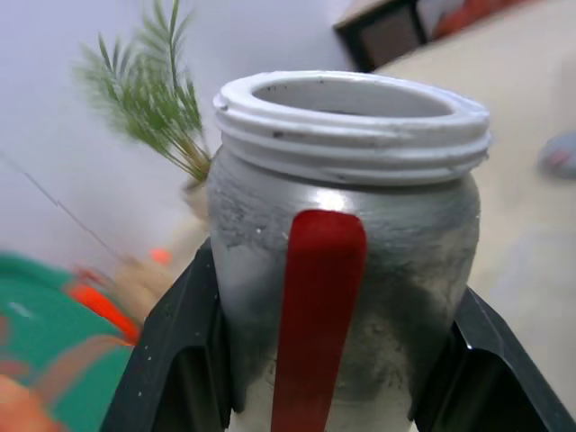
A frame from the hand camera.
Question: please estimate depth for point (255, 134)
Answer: 53 mm

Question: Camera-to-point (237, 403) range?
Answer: 68 mm

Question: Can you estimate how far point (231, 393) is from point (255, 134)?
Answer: 49 mm

